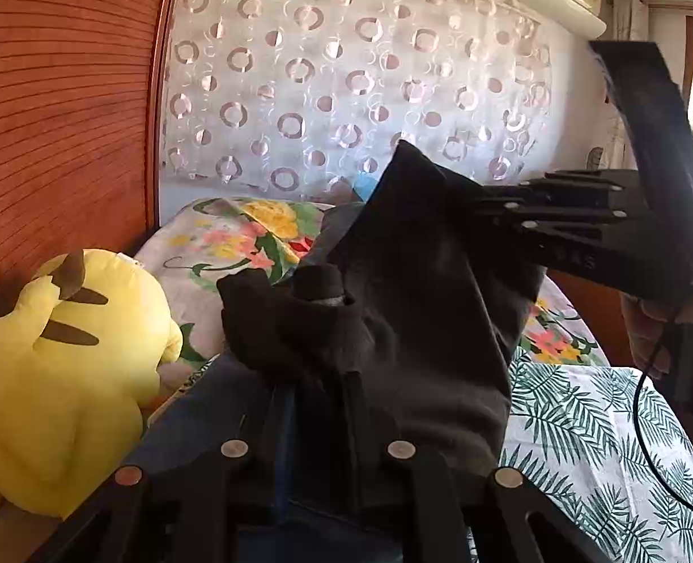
Tell me if the yellow Pikachu plush is beyond 10 cm from the camera. (Y/N)
(Use "NOT_FOUND" if it's out of view.) Y
Where in the image can you see the palm-leaf sheet? (Use "NOT_FOUND" if it's out of view.) <602, 450>
Need to know if the spot at pixel <284, 373> is further from the camera than the spot at pixel <273, 470>. (Y/N) Y
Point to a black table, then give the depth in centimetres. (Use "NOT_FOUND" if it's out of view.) NOT_FOUND
